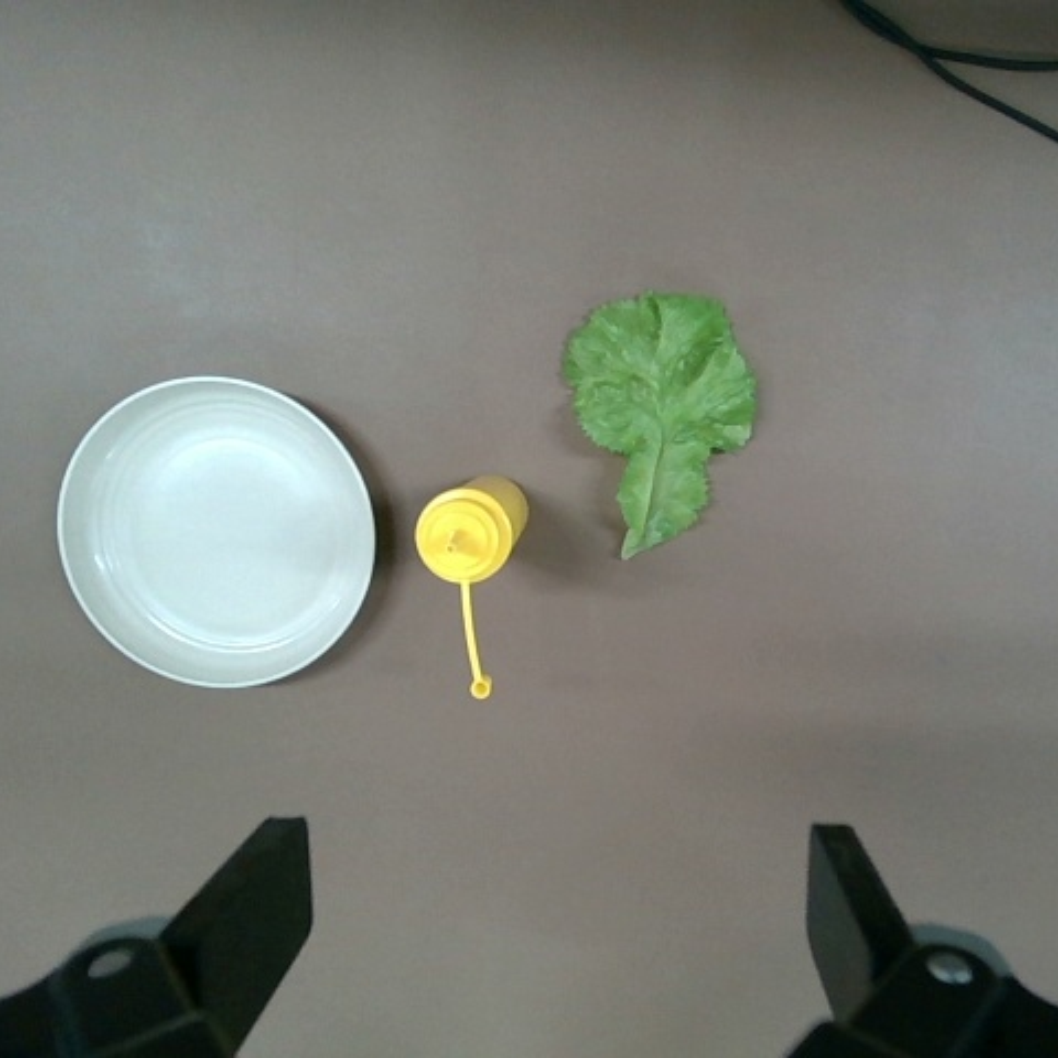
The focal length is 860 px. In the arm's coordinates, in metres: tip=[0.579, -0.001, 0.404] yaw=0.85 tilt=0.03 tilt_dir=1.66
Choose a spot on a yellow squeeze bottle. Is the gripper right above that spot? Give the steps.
Yellow squeeze bottle: pixel (472, 523)
Where the gripper would land: (590, 565)
Gap right in the image ≈ -0.055 m
Gap up in the image ≈ 0.041 m
Image right, in the arm's axes = (cos(yaw), sin(yaw)) = (cos(0.85), sin(0.85)) = (0.660, 0.751)
Image up, in the arm's axes = (-sin(yaw), cos(yaw)) = (-0.751, 0.660)
Move = gap right · image right + gap up · image up = -0.055 · (0.660, 0.751) + 0.041 · (-0.751, 0.660) = (-0.067, -0.014) m
Target = tip + move = (0.579, -0.001) + (-0.067, -0.014) = (0.512, -0.015) m
Length of the move = √((-0.067)² + (-0.014)²) = 0.068 m
Lined up (within 0.02 m)? 0.068 ≥ 0.02, so no
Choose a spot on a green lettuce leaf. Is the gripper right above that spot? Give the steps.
Green lettuce leaf: pixel (657, 375)
Where the gripper would land: (590, 565)
Gap right in the image ≈ 0.043 m
Gap up in the image ≈ 0.122 m
Image right, in the arm's axes = (cos(yaw), sin(yaw)) = (cos(0.85), sin(0.85)) = (0.660, 0.751)
Image up, in the arm's axes = (-sin(yaw), cos(yaw)) = (-0.751, 0.660)
Move = gap right · image right + gap up · image up = 0.043 · (0.660, 0.751) + 0.122 · (-0.751, 0.660) = (-0.063, 0.113) m
Target = tip + move = (0.579, -0.001) + (-0.063, 0.113) = (0.516, 0.112) m
Length of the move = √((-0.063)² + 0.113²) = 0.129 m
Lined up (within 0.02 m)? 0.129 ≥ 0.02, so no
